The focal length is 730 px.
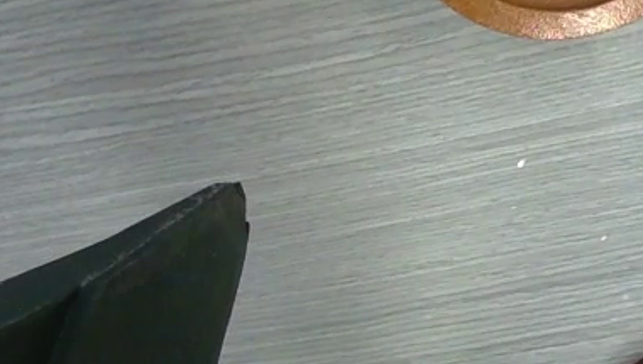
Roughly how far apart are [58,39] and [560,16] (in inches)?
6.52

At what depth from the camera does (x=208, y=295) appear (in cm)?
13.7

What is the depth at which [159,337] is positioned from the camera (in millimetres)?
118

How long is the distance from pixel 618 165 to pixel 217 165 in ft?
0.474

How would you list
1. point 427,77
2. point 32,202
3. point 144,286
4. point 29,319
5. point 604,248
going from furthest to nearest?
1. point 32,202
2. point 604,248
3. point 427,77
4. point 144,286
5. point 29,319

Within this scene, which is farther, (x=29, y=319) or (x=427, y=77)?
(x=427, y=77)

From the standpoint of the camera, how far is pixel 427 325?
0.984 feet

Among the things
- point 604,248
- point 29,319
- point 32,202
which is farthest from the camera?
point 32,202

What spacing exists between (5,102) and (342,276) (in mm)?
134

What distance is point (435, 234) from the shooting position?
276 millimetres

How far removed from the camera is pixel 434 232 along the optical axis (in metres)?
0.276

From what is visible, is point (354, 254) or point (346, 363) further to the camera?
point (346, 363)

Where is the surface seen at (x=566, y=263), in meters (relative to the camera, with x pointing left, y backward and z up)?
(-0.094, -0.274, -0.032)

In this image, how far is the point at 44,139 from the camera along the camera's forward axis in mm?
282

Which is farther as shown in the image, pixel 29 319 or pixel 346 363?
pixel 346 363

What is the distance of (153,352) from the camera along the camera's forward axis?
0.116 meters

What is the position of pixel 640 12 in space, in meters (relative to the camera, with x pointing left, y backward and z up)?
(-0.098, -0.209, 0.052)

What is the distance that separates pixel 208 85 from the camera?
0.853ft

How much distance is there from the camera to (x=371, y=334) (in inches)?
12.06

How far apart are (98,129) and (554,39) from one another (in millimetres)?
161

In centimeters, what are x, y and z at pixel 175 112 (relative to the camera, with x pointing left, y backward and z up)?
(4.9, -26.7, 2.5)

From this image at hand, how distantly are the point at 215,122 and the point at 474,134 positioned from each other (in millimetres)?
91
